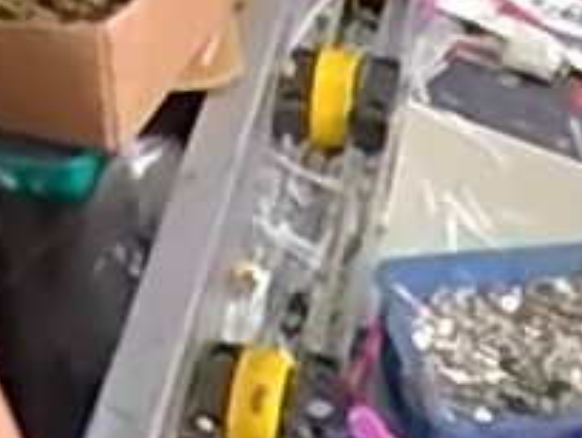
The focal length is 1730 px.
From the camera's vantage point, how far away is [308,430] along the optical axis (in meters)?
0.598

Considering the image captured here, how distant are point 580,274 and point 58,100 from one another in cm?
21.5

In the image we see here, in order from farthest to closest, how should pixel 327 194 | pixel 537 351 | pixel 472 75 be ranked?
pixel 472 75
pixel 327 194
pixel 537 351

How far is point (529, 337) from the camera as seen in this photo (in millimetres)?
665

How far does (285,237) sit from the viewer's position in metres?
0.713

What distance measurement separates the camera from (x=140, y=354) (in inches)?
22.92

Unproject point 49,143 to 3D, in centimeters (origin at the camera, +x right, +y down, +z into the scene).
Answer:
(-9.4, -2.9, 67.7)

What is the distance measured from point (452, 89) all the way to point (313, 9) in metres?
0.081

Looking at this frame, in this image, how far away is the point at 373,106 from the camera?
77.6 cm

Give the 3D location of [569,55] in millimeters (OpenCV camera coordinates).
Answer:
(147, -86, 904)

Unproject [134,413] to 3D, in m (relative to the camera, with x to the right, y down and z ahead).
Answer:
(-0.050, 0.063, 0.558)

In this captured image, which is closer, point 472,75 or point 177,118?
point 177,118

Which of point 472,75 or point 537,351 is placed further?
point 472,75

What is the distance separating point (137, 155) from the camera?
2.224ft

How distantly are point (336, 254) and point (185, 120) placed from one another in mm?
83

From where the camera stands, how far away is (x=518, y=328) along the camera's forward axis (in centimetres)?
66.8

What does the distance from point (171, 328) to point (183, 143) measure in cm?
12.4

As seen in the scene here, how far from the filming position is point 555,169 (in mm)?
829

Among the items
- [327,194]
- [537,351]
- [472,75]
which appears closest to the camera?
[537,351]

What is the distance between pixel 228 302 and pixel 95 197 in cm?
6.7

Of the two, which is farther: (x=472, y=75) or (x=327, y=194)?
(x=472, y=75)

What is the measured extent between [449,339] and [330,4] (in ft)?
0.925

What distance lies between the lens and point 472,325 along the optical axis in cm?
66.7
